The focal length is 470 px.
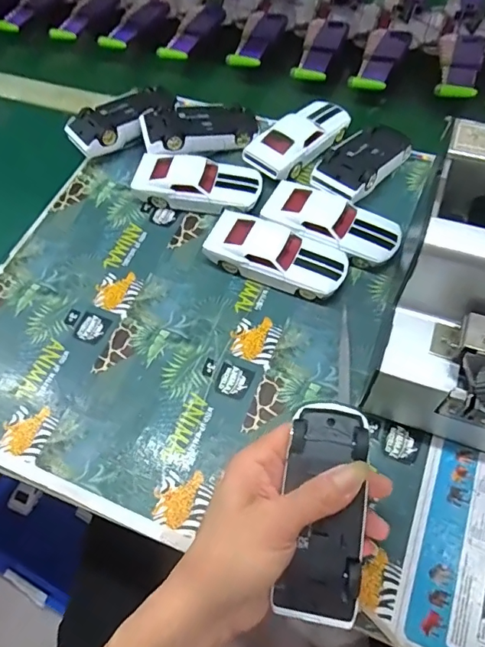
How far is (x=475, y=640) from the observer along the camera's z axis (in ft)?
0.99

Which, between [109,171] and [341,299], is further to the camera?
[109,171]

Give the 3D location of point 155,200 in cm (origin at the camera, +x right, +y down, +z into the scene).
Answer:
(-9.1, -12.9, 49.7)

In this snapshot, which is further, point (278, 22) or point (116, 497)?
point (278, 22)

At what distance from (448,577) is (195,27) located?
67.1 cm

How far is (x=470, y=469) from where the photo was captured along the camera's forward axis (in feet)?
1.16

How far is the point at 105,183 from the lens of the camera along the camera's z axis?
1.721ft

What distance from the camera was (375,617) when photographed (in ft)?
1.02

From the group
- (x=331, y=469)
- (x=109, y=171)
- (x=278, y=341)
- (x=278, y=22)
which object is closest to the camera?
(x=331, y=469)

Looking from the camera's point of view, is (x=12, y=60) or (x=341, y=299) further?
(x=12, y=60)

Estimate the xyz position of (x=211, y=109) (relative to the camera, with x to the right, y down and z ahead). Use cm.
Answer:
(-3.4, -23.5, 52.1)

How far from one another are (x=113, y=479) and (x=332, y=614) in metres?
0.18

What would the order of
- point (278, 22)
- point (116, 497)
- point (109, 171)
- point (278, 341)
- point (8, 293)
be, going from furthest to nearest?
point (278, 22)
point (109, 171)
point (8, 293)
point (278, 341)
point (116, 497)

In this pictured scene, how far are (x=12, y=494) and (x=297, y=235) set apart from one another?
37.30 inches

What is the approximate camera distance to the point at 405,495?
349 millimetres

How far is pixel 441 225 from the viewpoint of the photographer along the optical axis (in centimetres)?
28.3

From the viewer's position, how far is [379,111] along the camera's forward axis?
0.57 metres

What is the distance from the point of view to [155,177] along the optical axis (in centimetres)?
48.3

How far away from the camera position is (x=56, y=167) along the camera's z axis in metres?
0.64

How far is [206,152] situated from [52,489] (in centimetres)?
36.8

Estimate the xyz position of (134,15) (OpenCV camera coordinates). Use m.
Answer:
(-0.147, -0.419, 0.645)

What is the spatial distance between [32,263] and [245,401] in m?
0.26

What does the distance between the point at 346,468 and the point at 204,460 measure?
0.398 ft
